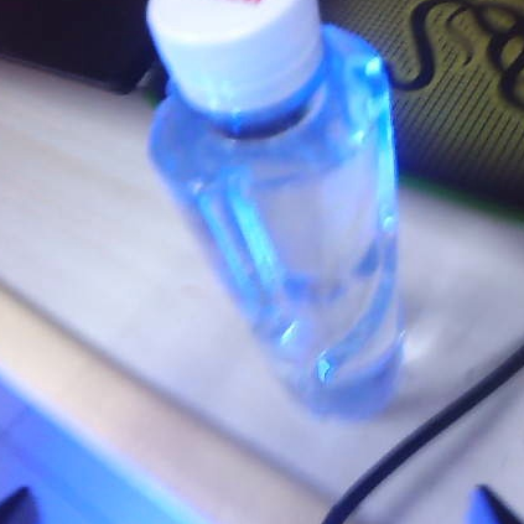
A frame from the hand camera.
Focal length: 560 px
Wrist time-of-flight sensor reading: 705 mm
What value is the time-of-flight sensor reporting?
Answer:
705 mm
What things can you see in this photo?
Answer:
A clear bottle with a white cap, a black cable, a ridged yellowish object with a dark curly shape on it, a dark object in the top left corner, and a pale surface.
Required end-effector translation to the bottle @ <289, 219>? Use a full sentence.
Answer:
The hand-frame displacement from the fingertips to the bottle @ <289, 219> is 0.4 centimetres right, 2.6 centimetres up and 4.9 centimetres forward.
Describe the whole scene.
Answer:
A clear bottle with a white cap stands on a pale surface, lit by bluish light. A black cable runs across the lower right, and behind the bottle are a ridged yellowish object with a dark curly shape and something dark in the top left. The image is blurry, and small dark tips show at the bottom corners.
